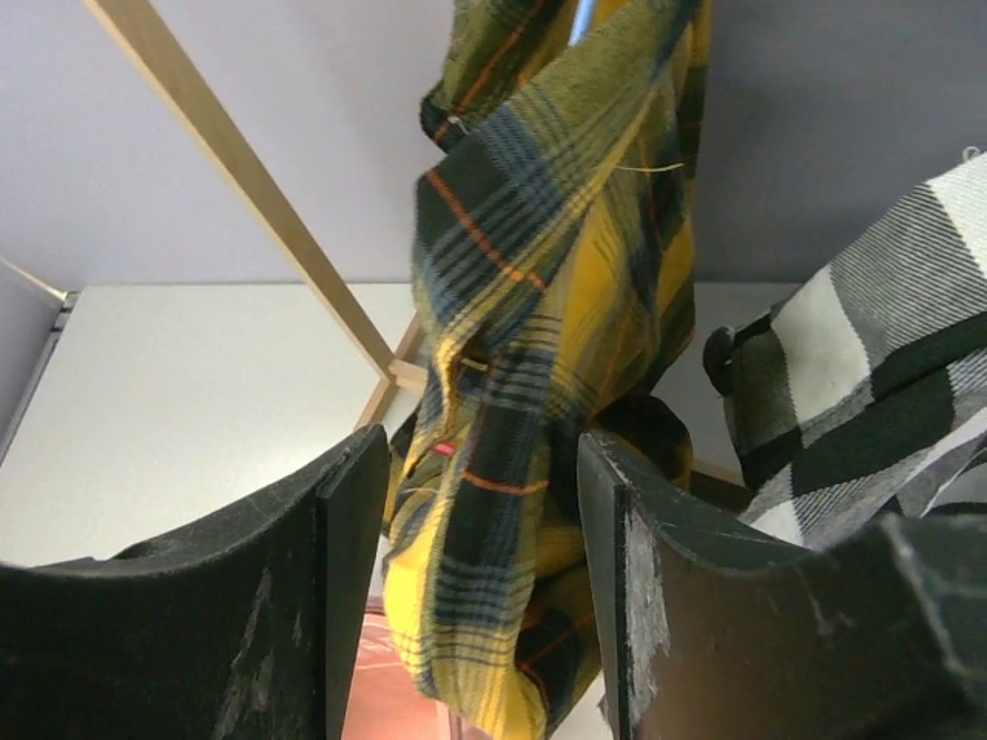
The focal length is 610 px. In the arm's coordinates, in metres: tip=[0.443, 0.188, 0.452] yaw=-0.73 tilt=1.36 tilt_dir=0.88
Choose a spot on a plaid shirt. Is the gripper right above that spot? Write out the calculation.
Plaid shirt: at (525, 355)
Going straight down, the gripper lands at: (503, 454)
Error right in the picture: about 0.008 m
Error up in the picture: about 0.024 m
Picture right, in the arm's axes = (cos(yaw), sin(yaw)) = (cos(-0.73), sin(-0.73)) = (0.745, -0.667)
Picture up, in the arm's axes = (-sin(yaw), cos(yaw)) = (0.667, 0.745)
Move = error right * picture right + error up * picture up = 0.008 * (0.745, -0.667) + 0.024 * (0.667, 0.745) = (0.022, 0.013) m
Target = tip + move = (0.443, 0.188) + (0.022, 0.013) = (0.465, 0.201) m
Distance to move = sqrt(0.022^2 + 0.013^2) = 0.026 m
Lined up (within 0.02 m)? 0.026 >= 0.02, so no
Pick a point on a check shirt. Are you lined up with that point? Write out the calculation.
Check shirt: at (864, 355)
Going straight down, the gripper lands at: (503, 454)
Error right in the picture: about 0.103 m
Error up in the picture: about 0.029 m
Picture right, in the arm's axes = (cos(yaw), sin(yaw)) = (cos(-0.73), sin(-0.73)) = (0.745, -0.667)
Picture up, in the arm's axes = (-sin(yaw), cos(yaw)) = (0.667, 0.745)
Move = error right * picture right + error up * picture up = 0.103 * (0.745, -0.667) + 0.029 * (0.667, 0.745) = (0.096, -0.047) m
Target = tip + move = (0.443, 0.188) + (0.096, -0.047) = (0.539, 0.141) m
Distance to move = sqrt(0.096^2 + (-0.047)^2) = 0.107 m
Lined up (within 0.02 m)? 0.107 >= 0.02, so no
